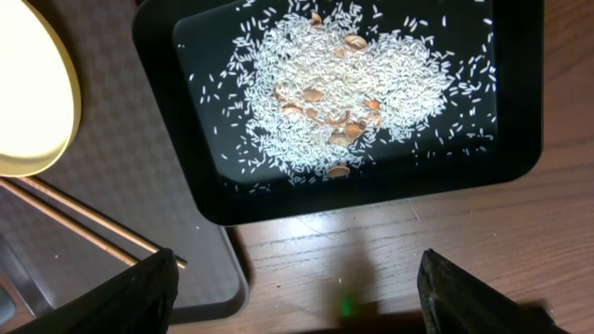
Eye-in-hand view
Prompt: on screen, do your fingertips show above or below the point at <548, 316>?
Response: Above

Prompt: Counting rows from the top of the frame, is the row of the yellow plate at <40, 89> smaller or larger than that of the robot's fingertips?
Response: Smaller

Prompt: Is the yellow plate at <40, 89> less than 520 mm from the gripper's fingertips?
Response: Yes

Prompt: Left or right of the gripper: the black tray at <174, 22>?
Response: Left

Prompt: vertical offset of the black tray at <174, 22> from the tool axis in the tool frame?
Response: Up 76 mm

